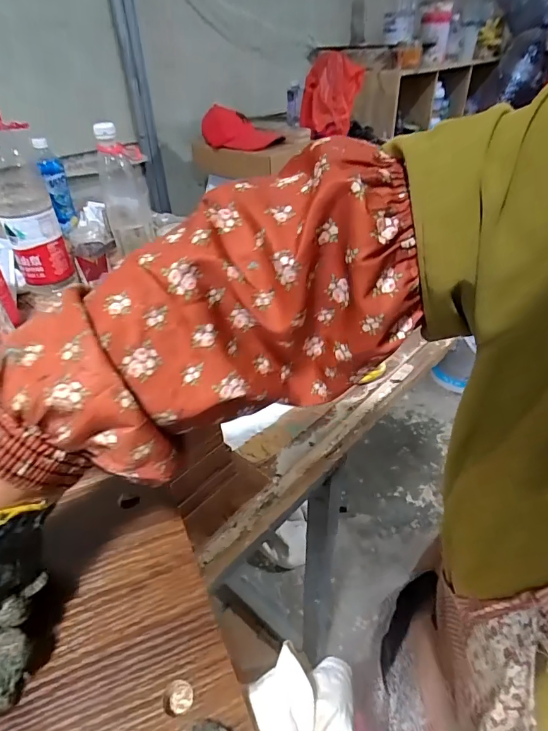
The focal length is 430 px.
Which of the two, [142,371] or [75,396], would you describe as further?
[142,371]

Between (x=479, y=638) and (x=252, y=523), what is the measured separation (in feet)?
0.857

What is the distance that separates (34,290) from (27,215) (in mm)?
156

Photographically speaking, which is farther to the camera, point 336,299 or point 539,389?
point 336,299

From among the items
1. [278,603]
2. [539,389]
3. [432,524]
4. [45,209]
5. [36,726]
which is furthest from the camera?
[432,524]

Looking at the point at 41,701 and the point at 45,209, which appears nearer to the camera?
the point at 41,701

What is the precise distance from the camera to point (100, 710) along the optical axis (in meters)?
0.209

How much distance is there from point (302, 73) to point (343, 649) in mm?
2070

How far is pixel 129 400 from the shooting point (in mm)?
190

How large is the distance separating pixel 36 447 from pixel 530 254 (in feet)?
0.734

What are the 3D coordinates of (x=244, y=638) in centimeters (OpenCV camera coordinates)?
(-7.5, 69.8, 111.1)

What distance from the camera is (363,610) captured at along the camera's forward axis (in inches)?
46.05

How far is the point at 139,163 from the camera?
1.364 meters

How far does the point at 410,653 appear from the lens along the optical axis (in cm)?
41.2

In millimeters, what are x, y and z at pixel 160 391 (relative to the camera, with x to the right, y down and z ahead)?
(-55, 12, 211)

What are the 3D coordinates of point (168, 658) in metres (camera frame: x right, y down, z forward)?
(-0.055, 0.152, 0.226)

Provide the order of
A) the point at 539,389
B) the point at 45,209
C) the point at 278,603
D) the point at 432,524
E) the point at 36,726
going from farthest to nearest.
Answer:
the point at 432,524, the point at 278,603, the point at 45,209, the point at 36,726, the point at 539,389

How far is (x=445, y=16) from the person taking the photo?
159.7 cm

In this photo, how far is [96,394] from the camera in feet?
0.604

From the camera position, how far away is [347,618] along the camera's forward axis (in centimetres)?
115.3

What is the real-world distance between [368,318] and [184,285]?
86mm

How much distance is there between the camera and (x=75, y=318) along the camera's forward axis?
195 mm

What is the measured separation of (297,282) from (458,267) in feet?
0.225
